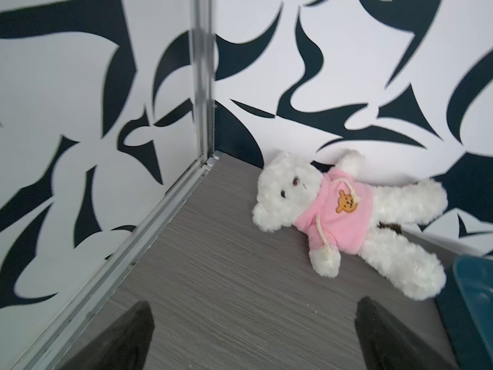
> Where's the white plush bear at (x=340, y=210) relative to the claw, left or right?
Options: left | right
right
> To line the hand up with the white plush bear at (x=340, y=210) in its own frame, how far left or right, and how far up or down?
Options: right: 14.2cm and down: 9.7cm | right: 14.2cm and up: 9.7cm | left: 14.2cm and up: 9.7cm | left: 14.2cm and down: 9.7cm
right: 14.2cm and down: 9.7cm
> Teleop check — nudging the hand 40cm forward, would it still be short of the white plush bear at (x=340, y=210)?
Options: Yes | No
No
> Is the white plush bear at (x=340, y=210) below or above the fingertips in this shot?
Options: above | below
above
